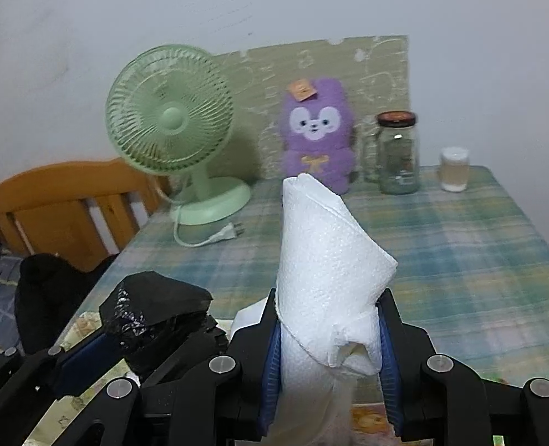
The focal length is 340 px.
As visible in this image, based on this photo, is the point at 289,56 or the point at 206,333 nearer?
the point at 206,333

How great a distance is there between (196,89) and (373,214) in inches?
13.93

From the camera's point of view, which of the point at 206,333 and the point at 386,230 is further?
the point at 386,230

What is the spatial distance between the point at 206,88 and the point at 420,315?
0.443 metres

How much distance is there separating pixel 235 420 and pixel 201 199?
2.058ft

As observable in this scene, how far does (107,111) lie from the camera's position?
0.477m

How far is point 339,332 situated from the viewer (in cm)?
9.3

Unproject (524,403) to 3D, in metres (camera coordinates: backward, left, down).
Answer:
(-0.055, -0.056, 0.043)

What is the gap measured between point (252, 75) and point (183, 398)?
667 millimetres

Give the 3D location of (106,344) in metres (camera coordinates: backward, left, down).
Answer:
(-0.135, 0.078, 0.054)

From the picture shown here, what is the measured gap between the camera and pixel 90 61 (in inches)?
26.55

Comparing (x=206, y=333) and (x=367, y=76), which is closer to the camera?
(x=206, y=333)

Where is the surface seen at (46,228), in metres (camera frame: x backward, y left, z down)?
(-0.948, 0.762, 0.023)

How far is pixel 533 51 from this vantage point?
0.487 m

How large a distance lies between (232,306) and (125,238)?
59.3 centimetres

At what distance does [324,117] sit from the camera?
0.595 meters

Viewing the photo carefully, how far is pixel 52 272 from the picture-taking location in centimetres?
80.0

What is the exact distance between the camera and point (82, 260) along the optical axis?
38.63 inches

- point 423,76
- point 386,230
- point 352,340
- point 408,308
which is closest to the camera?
point 352,340

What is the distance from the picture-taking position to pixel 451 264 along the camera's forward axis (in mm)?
405

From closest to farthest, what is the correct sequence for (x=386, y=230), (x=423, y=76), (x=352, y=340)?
(x=352, y=340)
(x=386, y=230)
(x=423, y=76)

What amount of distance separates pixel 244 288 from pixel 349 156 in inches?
12.64

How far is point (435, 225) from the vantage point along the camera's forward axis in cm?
48.9
